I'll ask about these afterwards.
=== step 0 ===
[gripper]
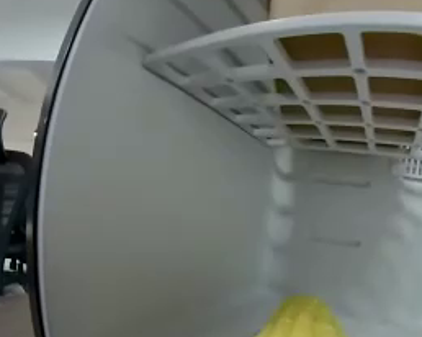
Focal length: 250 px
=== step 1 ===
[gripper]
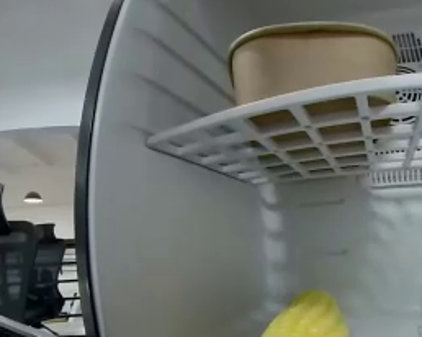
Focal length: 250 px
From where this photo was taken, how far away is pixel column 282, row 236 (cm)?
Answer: 29.7 cm
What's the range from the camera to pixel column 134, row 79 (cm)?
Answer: 19.8 cm
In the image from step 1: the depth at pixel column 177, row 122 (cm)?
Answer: 22.3 cm
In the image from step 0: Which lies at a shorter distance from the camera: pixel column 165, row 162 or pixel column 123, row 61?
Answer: Pixel column 123, row 61
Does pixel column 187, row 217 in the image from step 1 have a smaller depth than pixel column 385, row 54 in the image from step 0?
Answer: No
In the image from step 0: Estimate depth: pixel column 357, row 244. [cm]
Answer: 20.8 cm
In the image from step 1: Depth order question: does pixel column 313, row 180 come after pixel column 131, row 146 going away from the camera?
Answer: Yes
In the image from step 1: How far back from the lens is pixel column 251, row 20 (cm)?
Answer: 34.6 cm
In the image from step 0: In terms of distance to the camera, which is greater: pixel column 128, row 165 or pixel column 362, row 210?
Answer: Pixel column 362, row 210
